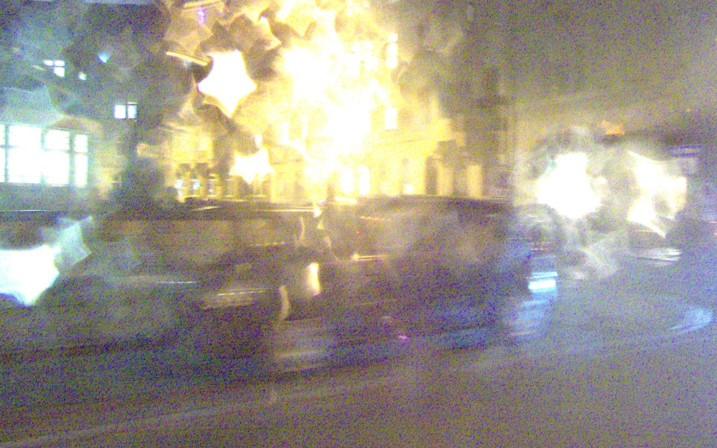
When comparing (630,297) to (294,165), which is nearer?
(630,297)

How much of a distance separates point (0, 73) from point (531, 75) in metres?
23.2

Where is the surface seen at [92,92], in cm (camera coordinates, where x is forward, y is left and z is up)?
(5490, 2632, 1246)

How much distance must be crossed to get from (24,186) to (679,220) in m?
24.5

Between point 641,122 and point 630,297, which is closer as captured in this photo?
point 630,297

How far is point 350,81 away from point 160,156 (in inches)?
973

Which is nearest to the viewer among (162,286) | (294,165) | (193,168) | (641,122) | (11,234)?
(11,234)

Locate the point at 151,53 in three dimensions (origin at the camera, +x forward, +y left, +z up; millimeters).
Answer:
(11401, 4267, 3376)

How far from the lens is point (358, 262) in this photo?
4.87 meters

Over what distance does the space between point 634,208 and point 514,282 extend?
16.4 metres

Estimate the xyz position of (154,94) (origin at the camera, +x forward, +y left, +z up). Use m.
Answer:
(11.40, 4.19, 2.56)

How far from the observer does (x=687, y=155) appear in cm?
1560

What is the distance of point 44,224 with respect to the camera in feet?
22.6

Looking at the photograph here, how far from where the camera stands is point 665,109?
60.8 feet

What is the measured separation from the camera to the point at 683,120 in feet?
51.1

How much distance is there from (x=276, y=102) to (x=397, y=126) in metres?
17.5

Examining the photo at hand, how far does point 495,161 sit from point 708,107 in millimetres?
9560

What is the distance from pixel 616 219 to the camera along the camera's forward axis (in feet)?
66.4

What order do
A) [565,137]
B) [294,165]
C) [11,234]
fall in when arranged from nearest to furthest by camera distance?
[11,234], [565,137], [294,165]

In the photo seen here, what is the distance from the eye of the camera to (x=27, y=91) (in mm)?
24232

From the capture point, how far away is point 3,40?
117ft

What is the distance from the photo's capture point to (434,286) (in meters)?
5.18

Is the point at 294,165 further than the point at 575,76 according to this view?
Yes
